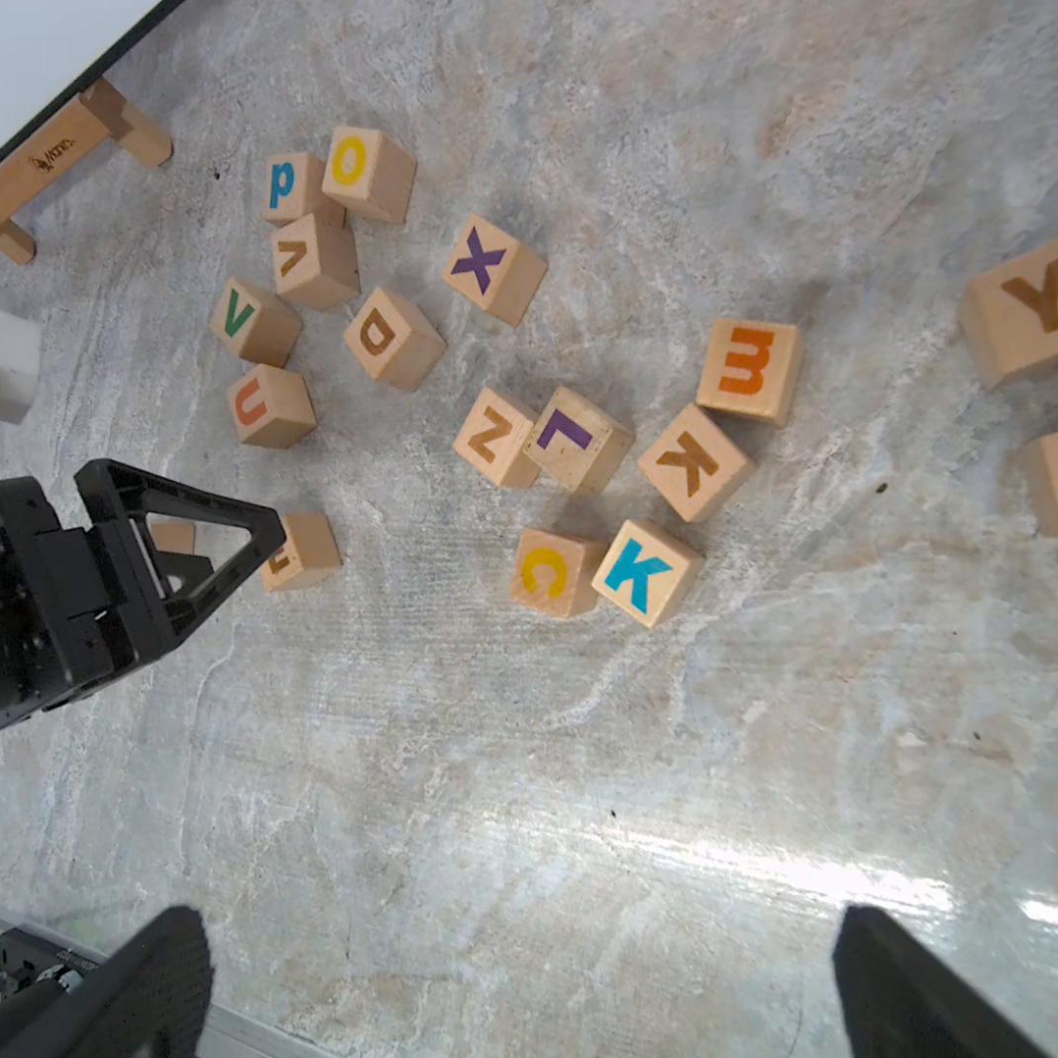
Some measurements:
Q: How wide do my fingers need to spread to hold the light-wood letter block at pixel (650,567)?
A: 33 millimeters
